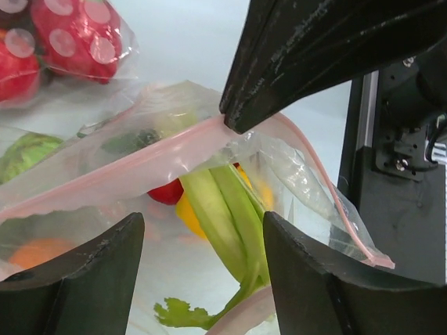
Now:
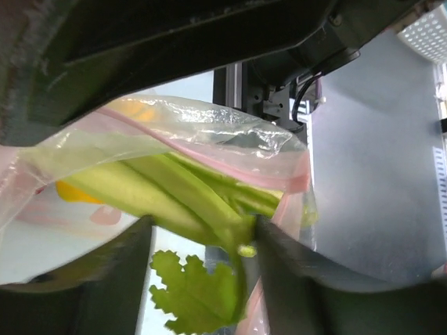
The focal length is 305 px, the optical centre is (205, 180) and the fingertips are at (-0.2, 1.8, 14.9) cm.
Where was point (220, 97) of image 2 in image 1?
[352, 134]
